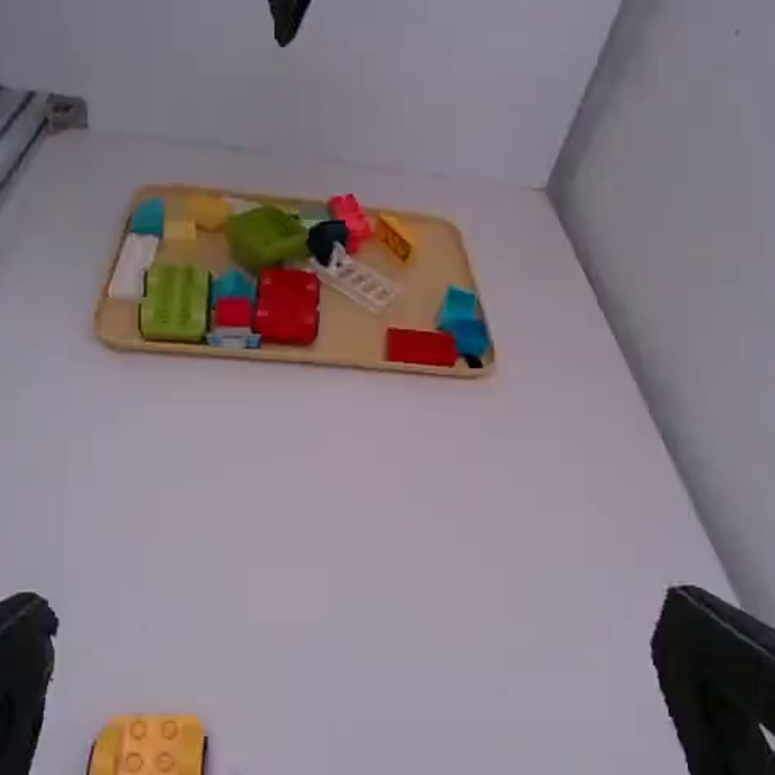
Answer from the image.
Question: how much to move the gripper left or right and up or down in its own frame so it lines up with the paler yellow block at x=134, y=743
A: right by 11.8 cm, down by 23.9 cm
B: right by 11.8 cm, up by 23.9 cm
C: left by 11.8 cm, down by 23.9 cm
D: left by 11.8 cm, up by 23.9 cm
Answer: C

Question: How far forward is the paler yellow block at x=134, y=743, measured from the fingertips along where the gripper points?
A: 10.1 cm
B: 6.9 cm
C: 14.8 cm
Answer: C

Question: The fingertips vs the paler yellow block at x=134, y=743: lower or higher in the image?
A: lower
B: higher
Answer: B

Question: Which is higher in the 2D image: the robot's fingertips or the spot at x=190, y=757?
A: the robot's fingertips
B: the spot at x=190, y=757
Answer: A

